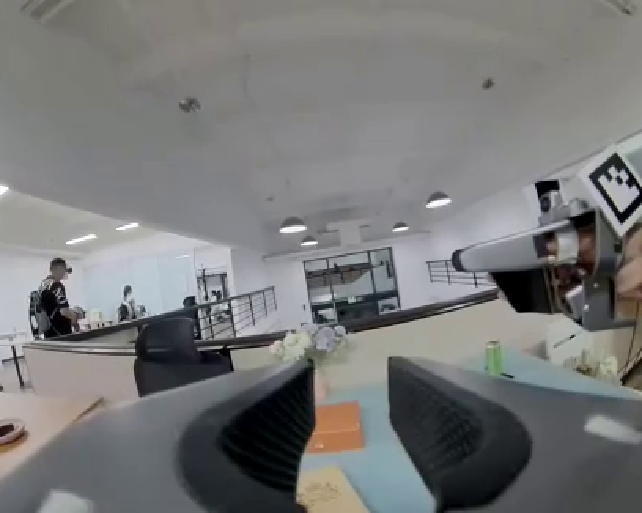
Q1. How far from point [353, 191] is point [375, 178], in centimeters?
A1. Straight line: 69.9 cm.

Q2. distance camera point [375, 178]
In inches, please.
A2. Depth: 196.5 in.

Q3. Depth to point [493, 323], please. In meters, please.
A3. Around 0.922 m.

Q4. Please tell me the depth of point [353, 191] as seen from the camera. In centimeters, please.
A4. Roughly 551.9 cm.

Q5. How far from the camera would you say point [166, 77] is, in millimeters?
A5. Close to 1988 mm.

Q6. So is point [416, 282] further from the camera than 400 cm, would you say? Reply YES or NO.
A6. YES

